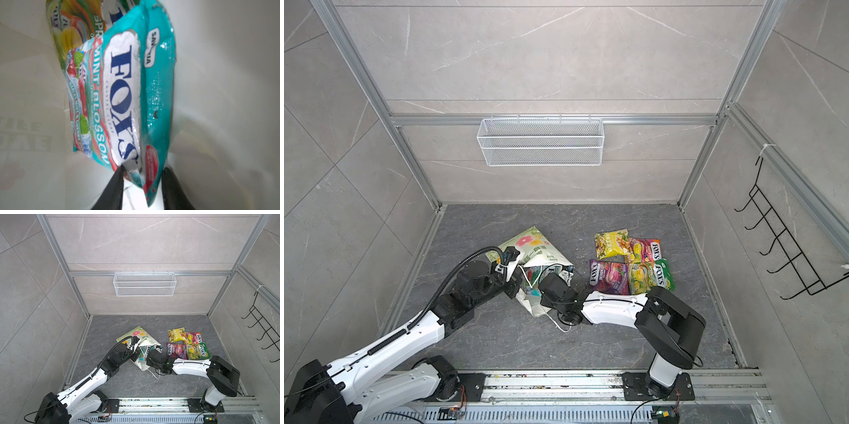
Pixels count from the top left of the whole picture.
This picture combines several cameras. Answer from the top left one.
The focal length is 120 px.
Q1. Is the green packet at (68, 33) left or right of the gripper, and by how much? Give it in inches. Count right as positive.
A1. -3.3

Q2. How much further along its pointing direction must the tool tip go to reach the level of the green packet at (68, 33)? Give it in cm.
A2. 9.7

